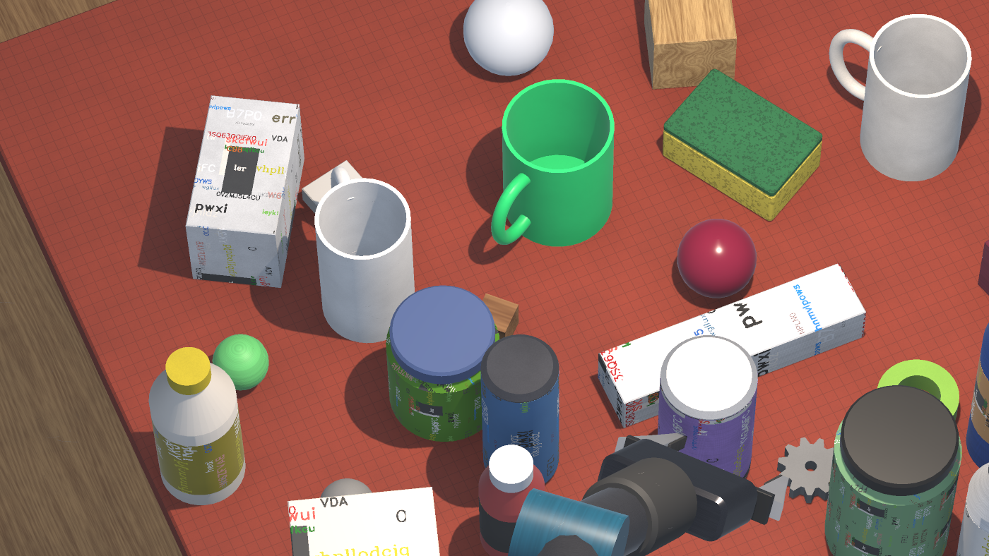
Operator: How far back from the lens is the bottle near (197, 429)? Reply in plain English.
Robot: Around 2.86 m.
Operator: How distant is the mug near (363, 255) from the bottle near (197, 429)? Reply in plain English.
Robot: That's roughly 0.24 m.
Operator: Can you estimate how far the spot at pixel (753, 47) is from the gear near (805, 461)? Reply in plain English.
Robot: Around 0.36 m.
Operator: Check whether the distance from the camera to the gear near (805, 461) is below 2 m. Answer yes or no.
Robot: no
Operator: what is distance of the mug near (363, 255) to the camera
Reply in plain English.
Robot: The depth is 3.03 m.
Operator: Find the distance between the spot at pixel (432, 509) and the spot at pixel (192, 422). Reply in plain English.
Robot: About 0.20 m, straight-line.
